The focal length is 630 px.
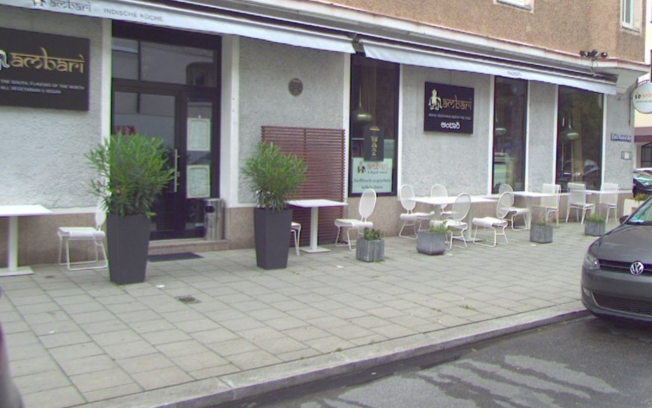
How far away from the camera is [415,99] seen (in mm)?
11736

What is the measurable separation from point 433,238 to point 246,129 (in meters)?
3.32

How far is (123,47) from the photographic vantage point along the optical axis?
12.4 meters

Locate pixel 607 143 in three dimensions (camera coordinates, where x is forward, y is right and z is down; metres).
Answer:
(15.61, 7.18, -1.47)

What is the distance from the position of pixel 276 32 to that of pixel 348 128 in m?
3.63

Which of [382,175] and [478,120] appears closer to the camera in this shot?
[382,175]

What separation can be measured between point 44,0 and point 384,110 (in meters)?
6.13

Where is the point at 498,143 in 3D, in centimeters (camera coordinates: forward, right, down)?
(1422, 397, -133)

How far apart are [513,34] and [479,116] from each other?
200 cm

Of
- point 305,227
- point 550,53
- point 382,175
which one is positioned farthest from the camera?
point 550,53

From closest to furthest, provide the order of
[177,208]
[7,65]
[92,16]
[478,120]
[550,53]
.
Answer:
[7,65] < [92,16] < [177,208] < [478,120] < [550,53]

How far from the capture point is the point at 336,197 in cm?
1084

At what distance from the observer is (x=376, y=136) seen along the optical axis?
11.2 m

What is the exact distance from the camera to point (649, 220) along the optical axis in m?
6.50

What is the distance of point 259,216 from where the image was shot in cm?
848

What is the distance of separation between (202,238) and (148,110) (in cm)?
559

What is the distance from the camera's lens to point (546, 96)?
1399 cm

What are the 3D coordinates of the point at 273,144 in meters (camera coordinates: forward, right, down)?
(9.83, -0.80, -0.89)

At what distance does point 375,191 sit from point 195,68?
5.29m

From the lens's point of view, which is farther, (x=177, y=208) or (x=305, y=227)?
(x=305, y=227)

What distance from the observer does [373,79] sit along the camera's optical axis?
12.0 m

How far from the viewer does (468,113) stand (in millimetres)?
12530
